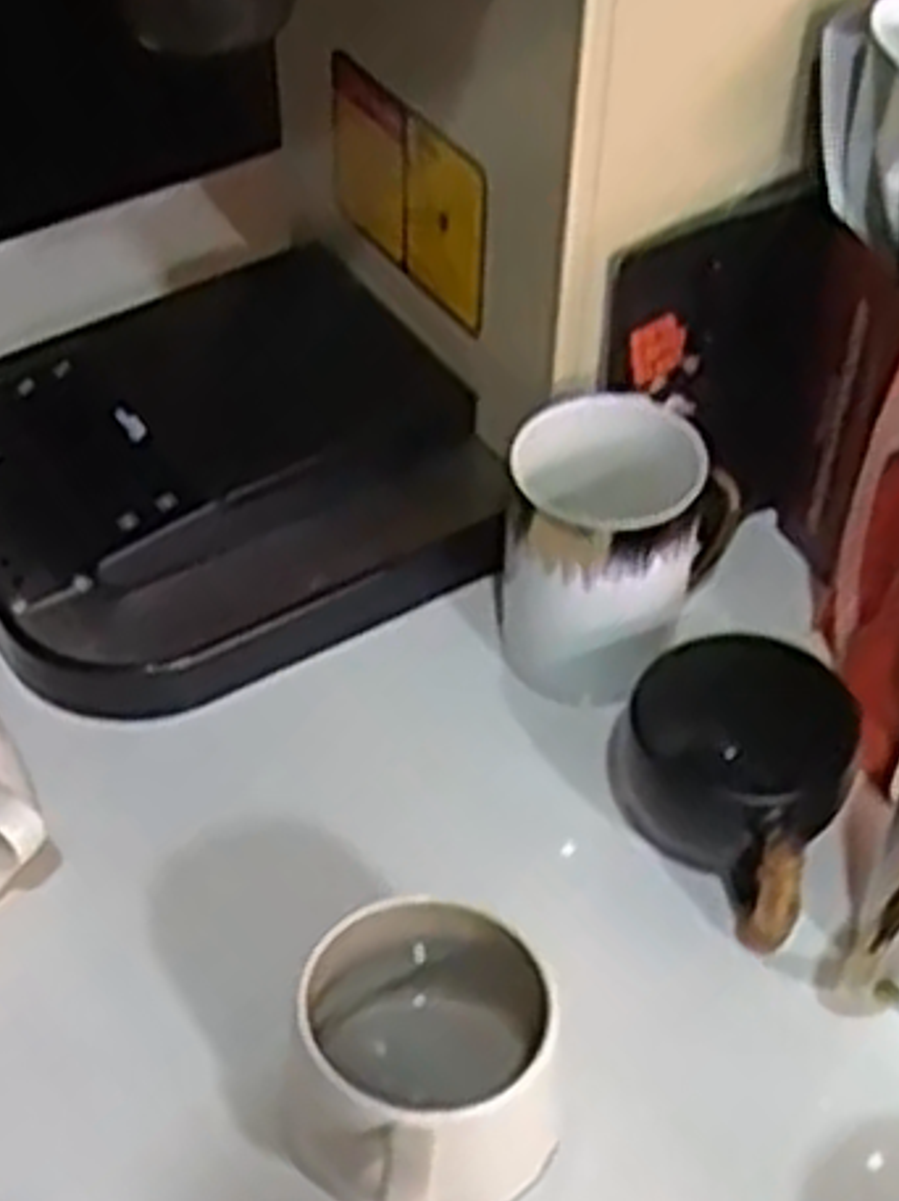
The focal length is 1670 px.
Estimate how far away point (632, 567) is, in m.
0.613
